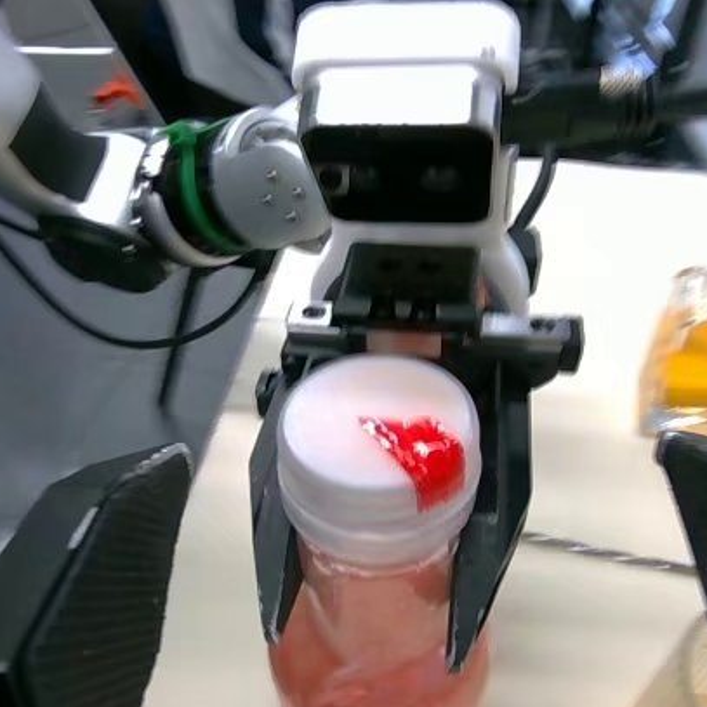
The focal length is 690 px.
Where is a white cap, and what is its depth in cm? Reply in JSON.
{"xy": [351, 501], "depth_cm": 11.6}
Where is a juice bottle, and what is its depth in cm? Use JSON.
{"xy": [379, 445], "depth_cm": 12.0}
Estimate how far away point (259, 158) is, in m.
0.290
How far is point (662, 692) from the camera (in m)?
0.208
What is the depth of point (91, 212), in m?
0.324
